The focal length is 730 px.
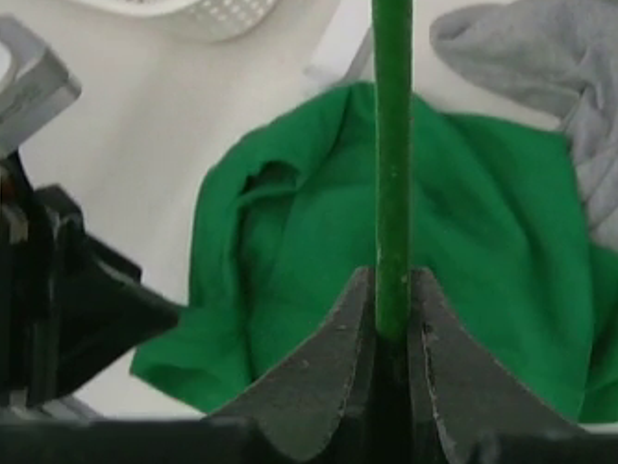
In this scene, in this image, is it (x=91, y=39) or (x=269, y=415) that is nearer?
(x=269, y=415)

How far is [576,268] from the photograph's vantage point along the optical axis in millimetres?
349

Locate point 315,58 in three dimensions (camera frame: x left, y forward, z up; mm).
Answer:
(-5, 496, 120)

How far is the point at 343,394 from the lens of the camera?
85 millimetres

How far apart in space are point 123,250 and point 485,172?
27.7 cm

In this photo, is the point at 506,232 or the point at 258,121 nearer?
the point at 506,232

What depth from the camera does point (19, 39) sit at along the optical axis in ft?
0.891

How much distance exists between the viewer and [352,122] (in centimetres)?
45.4

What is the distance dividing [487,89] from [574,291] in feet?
0.548

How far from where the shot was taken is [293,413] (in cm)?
7.9

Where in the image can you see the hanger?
(393, 10)

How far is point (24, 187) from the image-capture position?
30.1cm

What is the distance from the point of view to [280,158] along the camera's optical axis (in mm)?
436

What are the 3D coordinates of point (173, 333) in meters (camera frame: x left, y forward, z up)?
(0.078, 0.446, -0.059)

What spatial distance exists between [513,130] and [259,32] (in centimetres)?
22.7

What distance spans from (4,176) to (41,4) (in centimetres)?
41.0

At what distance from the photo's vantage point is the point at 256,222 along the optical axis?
456mm

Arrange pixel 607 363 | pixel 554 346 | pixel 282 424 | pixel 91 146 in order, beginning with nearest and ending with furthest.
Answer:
pixel 282 424
pixel 554 346
pixel 607 363
pixel 91 146
